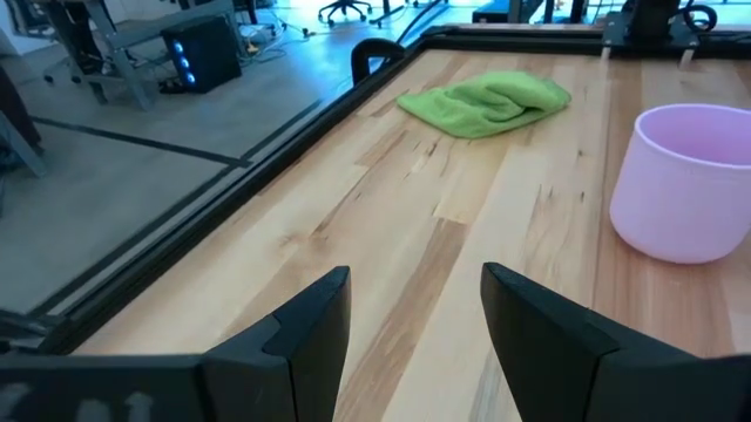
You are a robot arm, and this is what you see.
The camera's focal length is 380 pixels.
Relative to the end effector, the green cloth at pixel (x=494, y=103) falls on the right.
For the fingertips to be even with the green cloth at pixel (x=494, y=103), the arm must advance 35.9 cm.
